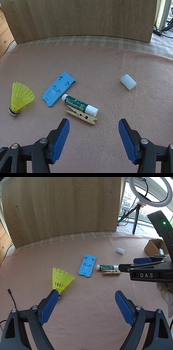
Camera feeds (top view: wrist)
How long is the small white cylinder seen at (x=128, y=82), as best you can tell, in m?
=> 0.031 m
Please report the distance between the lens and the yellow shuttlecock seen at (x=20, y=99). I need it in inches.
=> 7.4 in
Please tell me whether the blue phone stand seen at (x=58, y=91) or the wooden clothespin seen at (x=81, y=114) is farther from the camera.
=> The blue phone stand
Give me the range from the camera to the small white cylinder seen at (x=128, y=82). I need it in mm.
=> 188 mm
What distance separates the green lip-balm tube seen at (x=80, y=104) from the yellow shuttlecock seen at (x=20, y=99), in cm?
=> 13.8 cm
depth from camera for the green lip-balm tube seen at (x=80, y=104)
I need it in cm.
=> 17.8 cm
